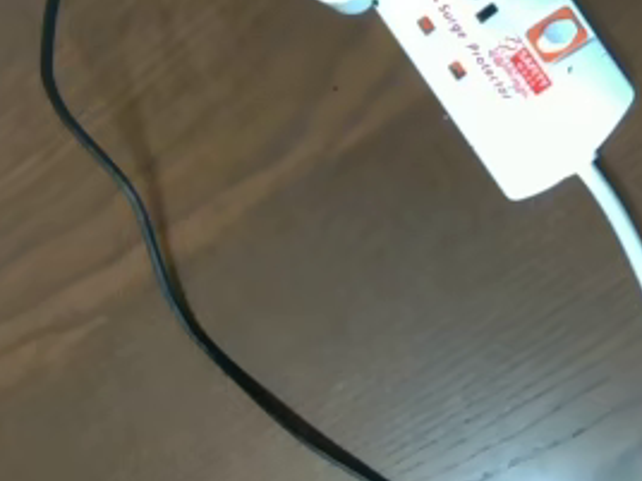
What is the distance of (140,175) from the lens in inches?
15.22

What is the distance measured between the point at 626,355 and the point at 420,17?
0.548 feet

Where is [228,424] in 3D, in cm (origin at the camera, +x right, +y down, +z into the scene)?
(-4.4, 9.0, 38.5)

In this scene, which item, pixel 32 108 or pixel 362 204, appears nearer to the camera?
pixel 362 204

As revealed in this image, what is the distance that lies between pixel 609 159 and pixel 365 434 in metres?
0.167

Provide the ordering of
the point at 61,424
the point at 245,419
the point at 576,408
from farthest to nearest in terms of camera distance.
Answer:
the point at 61,424 → the point at 245,419 → the point at 576,408

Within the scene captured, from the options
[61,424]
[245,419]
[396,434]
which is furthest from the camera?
[61,424]

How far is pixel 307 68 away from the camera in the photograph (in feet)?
1.167

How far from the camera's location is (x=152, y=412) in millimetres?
397

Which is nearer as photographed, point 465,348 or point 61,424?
point 465,348

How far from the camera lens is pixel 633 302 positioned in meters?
0.320

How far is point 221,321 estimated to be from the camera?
1.249 ft

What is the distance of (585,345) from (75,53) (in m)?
0.276

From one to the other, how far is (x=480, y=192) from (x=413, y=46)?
0.069m

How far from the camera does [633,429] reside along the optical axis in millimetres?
325

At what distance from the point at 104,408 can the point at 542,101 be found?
26.2 centimetres

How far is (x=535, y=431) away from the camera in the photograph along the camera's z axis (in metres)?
0.339

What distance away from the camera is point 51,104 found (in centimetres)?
39.7

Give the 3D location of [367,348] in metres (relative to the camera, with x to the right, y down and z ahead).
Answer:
(0.023, 0.050, 0.359)

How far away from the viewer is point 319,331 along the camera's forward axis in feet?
1.199

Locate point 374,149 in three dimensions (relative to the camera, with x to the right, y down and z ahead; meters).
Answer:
(0.025, -0.040, 0.349)

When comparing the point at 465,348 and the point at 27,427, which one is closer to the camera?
the point at 465,348

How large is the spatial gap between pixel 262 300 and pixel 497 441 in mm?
127
